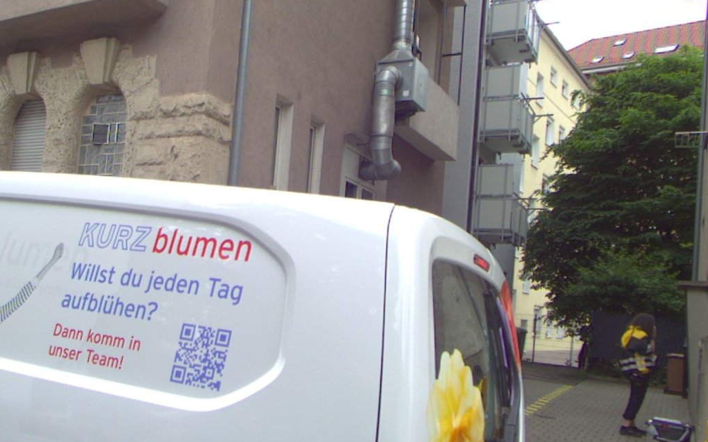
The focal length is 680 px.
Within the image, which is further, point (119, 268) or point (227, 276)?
point (119, 268)

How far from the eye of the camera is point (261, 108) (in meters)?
8.55

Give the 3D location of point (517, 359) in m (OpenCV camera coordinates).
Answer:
(0.49, 0.41, 2.17)

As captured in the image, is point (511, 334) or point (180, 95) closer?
point (511, 334)

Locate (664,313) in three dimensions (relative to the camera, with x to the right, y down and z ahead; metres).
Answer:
(8.10, 2.41, 19.47)

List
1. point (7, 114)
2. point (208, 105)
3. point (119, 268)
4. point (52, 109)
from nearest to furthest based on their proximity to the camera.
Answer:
1. point (119, 268)
2. point (208, 105)
3. point (52, 109)
4. point (7, 114)

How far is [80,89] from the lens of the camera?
846cm

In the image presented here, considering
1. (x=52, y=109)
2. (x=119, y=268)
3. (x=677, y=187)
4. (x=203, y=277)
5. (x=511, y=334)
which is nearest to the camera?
(x=203, y=277)

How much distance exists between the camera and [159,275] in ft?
5.62

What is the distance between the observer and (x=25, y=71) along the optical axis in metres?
8.81

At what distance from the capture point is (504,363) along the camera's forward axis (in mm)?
2220

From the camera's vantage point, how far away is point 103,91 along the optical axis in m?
8.51

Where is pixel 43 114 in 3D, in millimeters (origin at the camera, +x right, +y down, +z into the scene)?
(-4347, -1460, 9115)

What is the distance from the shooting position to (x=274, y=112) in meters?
8.83

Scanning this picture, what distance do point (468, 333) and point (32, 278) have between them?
1311mm

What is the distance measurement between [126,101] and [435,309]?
741 centimetres

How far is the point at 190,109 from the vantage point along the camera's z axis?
7568 millimetres

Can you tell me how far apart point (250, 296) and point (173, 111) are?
20.8 feet

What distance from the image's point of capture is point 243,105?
8039 millimetres

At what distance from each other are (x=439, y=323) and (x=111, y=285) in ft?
2.96

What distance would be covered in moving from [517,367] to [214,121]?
6052mm

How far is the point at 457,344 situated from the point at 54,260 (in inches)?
47.8

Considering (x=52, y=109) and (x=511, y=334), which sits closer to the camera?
(x=511, y=334)
